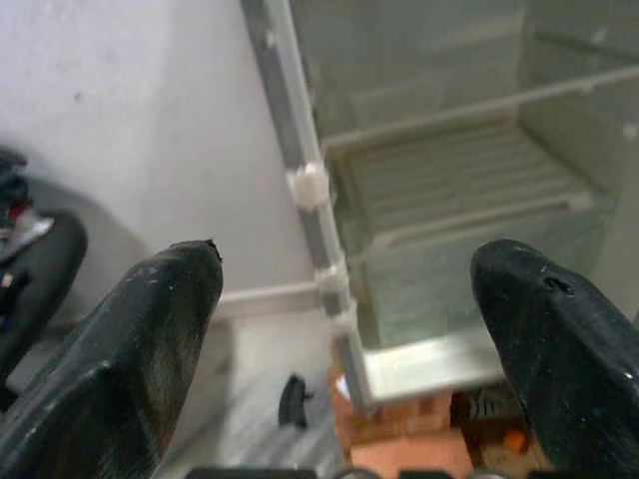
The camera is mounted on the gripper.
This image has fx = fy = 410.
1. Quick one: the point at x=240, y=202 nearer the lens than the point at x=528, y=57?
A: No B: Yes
A
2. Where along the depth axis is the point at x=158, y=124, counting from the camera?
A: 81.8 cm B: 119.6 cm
A
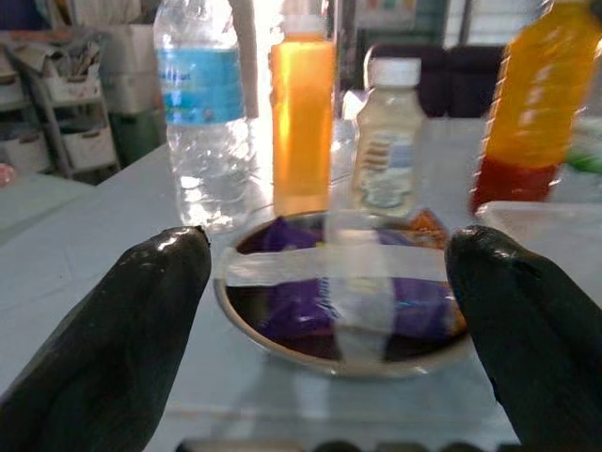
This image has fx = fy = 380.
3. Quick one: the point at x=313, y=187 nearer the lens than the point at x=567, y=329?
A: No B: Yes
A
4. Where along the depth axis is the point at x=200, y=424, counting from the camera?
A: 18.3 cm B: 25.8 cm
A
